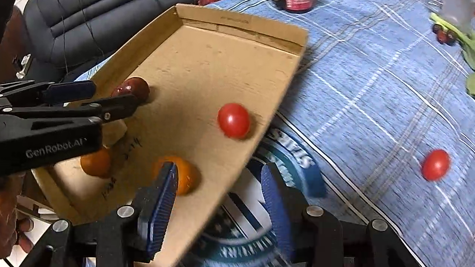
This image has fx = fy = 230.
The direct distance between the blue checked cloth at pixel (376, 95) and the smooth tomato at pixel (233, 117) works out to 16.4 cm.
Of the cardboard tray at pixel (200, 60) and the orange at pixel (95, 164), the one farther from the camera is the cardboard tray.
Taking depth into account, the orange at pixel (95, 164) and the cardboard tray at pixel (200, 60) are 17.5 cm apart.
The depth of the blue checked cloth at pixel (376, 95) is 20.9 cm.
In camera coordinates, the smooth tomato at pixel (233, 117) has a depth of 19.2 cm.
